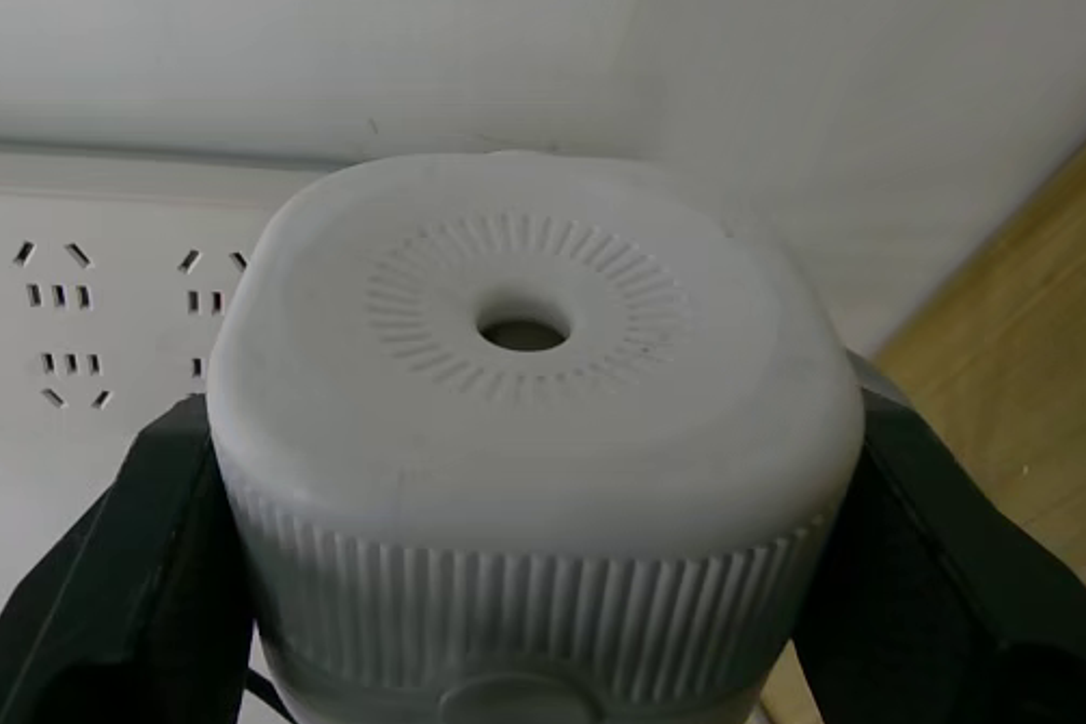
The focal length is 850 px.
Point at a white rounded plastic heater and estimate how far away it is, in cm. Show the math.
Location: (540, 416)
Opposite edges: (219, 455), (842, 490)
Apparent size = √((842 − 219)² + (490 − 455)²) = 624 px
Real size ≈ 4.9 cm
Distance from the camera = focal length × real size ÷ apparent size = 850 × 4.9 ÷ 624 = 6.7 cm
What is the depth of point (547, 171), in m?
0.10
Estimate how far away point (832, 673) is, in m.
0.08
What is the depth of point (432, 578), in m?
0.06
